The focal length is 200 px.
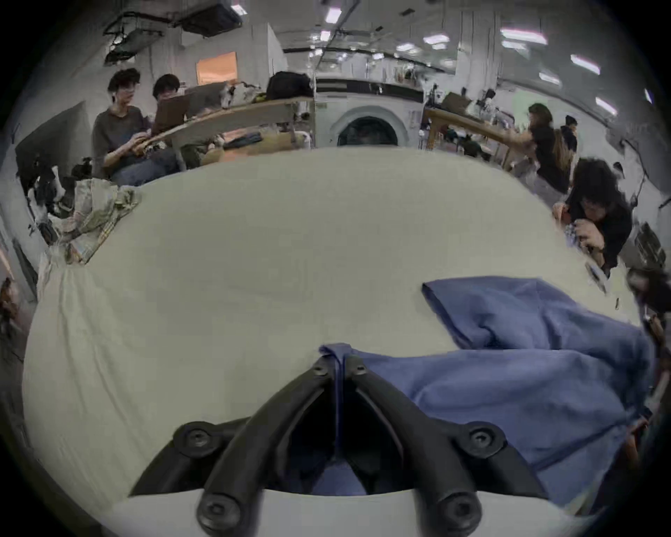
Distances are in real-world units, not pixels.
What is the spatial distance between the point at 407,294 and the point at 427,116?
115.7 centimetres

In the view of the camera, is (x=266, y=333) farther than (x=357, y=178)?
No

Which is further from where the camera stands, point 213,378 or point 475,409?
point 213,378

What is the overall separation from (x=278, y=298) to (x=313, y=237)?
103mm

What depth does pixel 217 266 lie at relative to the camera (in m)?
0.224

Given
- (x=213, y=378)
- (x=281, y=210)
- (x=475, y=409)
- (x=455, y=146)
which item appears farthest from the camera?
(x=455, y=146)

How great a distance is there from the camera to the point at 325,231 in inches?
10.79

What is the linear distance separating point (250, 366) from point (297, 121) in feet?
3.864

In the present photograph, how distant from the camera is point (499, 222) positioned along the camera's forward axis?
32.9 cm

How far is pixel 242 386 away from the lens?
0.451ft

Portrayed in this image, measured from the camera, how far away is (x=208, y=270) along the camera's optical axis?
0.220 metres

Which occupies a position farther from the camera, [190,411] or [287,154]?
[287,154]

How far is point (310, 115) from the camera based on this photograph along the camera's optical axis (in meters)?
0.811

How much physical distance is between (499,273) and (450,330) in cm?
15.1

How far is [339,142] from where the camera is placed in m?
0.918

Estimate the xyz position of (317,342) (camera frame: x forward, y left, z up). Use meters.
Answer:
(0.170, 0.016, -0.065)

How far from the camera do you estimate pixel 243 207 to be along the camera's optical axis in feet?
1.046

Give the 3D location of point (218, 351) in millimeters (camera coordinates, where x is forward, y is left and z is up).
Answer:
(156, 110, -77)

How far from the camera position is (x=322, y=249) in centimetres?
24.9

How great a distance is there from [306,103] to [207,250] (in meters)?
0.907

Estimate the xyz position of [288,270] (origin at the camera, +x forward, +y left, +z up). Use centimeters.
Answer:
(22.4, 5.4, -0.2)

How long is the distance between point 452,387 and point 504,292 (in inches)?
5.55

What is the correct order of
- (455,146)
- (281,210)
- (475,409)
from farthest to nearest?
(455,146) > (281,210) > (475,409)
